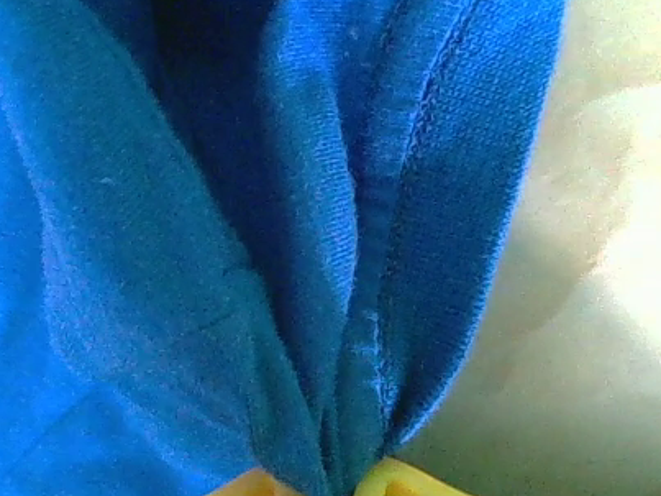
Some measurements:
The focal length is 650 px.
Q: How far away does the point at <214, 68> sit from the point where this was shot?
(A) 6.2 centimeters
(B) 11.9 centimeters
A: (B) 11.9 centimeters
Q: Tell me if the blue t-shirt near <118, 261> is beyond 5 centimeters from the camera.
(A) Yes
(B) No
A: (A) Yes
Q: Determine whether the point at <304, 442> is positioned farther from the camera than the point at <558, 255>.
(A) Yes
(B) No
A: (B) No
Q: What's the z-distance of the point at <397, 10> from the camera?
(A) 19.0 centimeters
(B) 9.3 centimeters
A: (B) 9.3 centimeters
